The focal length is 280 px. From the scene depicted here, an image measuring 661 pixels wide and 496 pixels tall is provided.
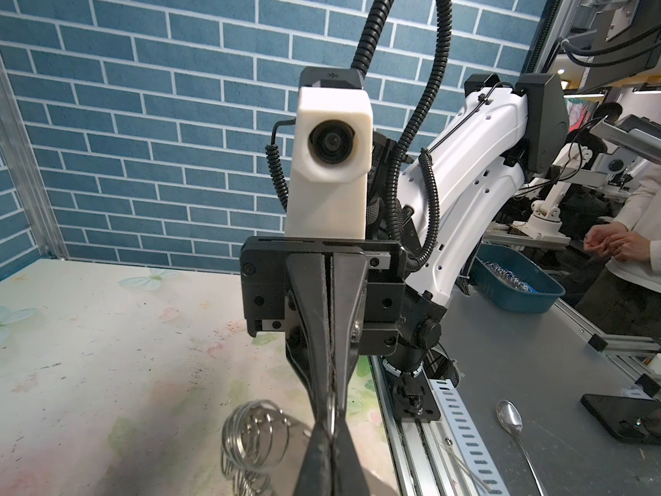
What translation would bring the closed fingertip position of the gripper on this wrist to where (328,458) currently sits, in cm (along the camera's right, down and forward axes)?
(0.0, -0.4, -2.1)

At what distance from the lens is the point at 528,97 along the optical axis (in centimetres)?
31.6

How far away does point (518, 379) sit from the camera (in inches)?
19.24

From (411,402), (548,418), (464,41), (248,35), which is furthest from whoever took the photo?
(464,41)

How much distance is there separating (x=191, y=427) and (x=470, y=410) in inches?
15.75

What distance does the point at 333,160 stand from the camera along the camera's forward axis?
0.14 metres

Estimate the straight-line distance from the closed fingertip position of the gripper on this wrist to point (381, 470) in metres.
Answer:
0.31

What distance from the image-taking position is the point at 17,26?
19.49 inches

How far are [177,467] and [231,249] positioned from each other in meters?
0.44

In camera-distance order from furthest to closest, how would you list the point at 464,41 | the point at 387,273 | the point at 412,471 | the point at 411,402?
the point at 464,41 → the point at 411,402 → the point at 412,471 → the point at 387,273

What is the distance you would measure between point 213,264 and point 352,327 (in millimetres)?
637

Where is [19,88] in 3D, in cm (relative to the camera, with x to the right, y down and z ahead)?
(-57.2, -27.4, 52.8)

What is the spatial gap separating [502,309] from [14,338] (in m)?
0.94

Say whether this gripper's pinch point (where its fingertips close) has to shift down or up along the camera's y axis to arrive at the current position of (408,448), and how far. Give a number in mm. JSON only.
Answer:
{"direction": "down", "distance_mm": 190}

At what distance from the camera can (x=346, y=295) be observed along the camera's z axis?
0.423 feet

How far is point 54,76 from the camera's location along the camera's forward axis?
52.3 centimetres

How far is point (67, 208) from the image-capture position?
24.11 inches

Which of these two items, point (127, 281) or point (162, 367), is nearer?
point (162, 367)

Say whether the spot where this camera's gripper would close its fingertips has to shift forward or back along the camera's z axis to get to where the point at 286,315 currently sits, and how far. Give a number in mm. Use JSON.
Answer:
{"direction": "forward", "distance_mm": 66}

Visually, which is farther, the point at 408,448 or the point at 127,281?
the point at 127,281

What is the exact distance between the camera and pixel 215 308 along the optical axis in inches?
20.98

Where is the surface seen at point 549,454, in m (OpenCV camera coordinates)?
(0.306, 0.271, 0.373)

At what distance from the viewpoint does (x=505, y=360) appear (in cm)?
52.4

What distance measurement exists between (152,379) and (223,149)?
417 mm

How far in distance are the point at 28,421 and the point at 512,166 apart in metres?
0.65

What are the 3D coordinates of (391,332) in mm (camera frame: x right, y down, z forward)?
(35, 46, 157)

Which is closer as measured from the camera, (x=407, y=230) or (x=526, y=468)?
(x=407, y=230)
